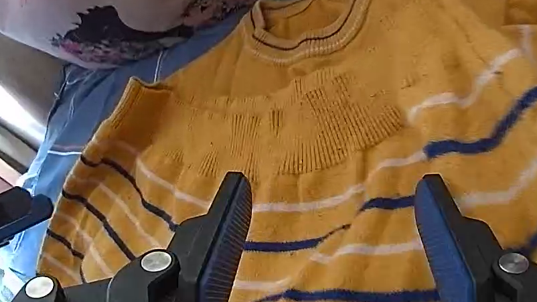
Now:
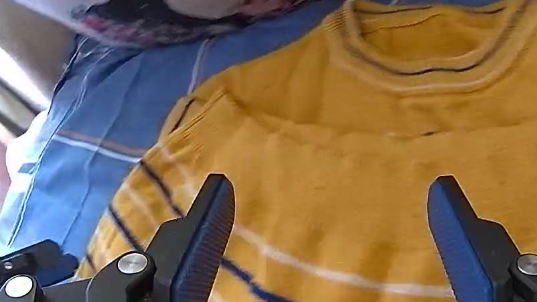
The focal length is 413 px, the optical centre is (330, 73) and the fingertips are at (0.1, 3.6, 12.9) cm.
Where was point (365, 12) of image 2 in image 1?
[269, 8]
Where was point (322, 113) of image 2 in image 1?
[233, 89]
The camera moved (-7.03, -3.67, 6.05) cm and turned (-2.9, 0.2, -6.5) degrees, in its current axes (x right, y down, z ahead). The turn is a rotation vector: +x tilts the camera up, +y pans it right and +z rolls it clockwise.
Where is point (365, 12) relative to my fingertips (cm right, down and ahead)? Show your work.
Same point in image 1: (269, 8)
Lens distortion: small
With the camera's turn undone = (269, 8) rotated by (2.9, -0.2, 6.5) degrees = (276, -20)
Parallax in x = 276 − 365 = -89 px
Pixels from centre = 276 − 330 = -54 px
Depth = (focal length × move right − pixels from centre × move ahead) / parallax = (413 × (-7.03) − (-54) × 6.05) / (-89) = (-2903.39 − (-326.7)) / (-89) = -2576.69 / (-89) = 29.0 cm
Right of the camera = (x − centre x) × depth / focal length = (365 − 330) × 29.0 / 413 = 2.5 cm
Down from the camera = (y − centre y) × depth / focal length = (12 − 73) × 29.0 / 413 = -4.3 cm
From the fingertips = (right, down, depth) − fingertips = (2.5, -4.3, 29.0) − (0.1, 3.6, 12.9) = (2.4, -7.9, 16.1) cm
Between the fingers? no
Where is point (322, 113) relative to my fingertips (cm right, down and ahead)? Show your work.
Same point in image 1: (233, 89)
Lens distortion: small
With the camera's turn undone = (233, 89) rotated by (2.9, -0.2, 6.5) degrees = (231, 57)
Parallax in x = 231 − 322 = -91 px
Pixels from centre = 231 − 330 = -99 px
Depth = (focal length × move right − pixels from centre × move ahead) / parallax = (413 × (-7.03) − (-99) × 6.05) / (-91) = (-2903.39 − (-598.95)) / (-91) = -2304.44 / (-91) = 25.3 cm
Right of the camera = (x − centre x) × depth / focal length = (322 − 330) × 25.3 / 413 = -0.5 cm
Down from the camera = (y − centre y) × depth / focal length = (113 − 73) × 25.3 / 413 = 2.5 cm
From the fingertips = (right, down, depth) − fingertips = (-0.5, 2.5, 25.3) − (0.1, 3.6, 12.9) = (-0.6, -1.1, 12.4) cm
Between the fingers? no
